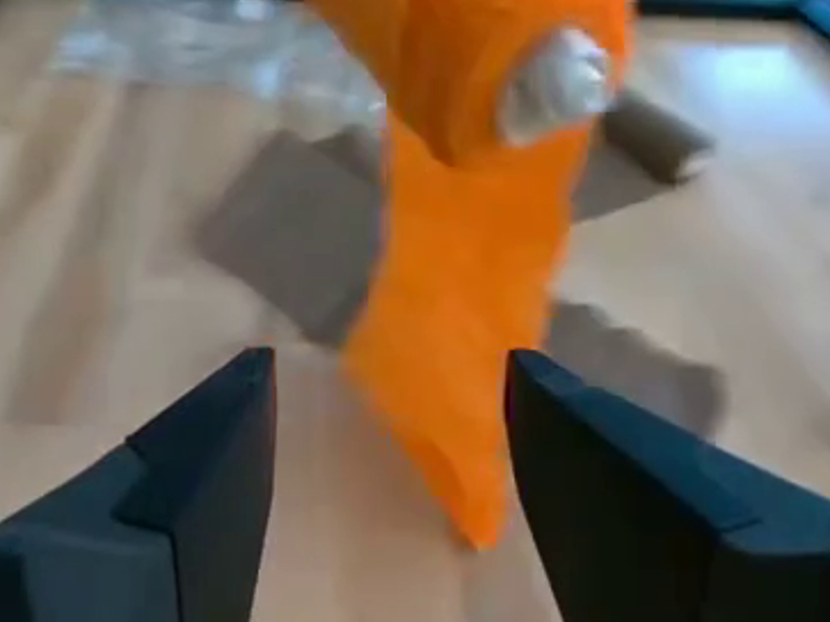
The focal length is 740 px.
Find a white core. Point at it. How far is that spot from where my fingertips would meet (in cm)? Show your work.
Where the fingertips would meet: at (397, 377), depth ≈ 10.9 cm
White core: at (565, 78), depth ≈ 9.4 cm
Forward = object depth - fingertip depth = 9.4 - 10.9 = -1.5 cm
Right of the fingertips ≈ 2.0 cm
Down from the fingertips ≈ -4.0 cm
Total distance = sqrt(forward^2 + right^2 + down^2) = sqrt((-1.5)^2 + 2.0^2 + (-4.0)^2) = 4.7 cm
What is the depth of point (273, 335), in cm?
33.7
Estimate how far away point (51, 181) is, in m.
0.413
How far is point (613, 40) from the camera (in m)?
0.097
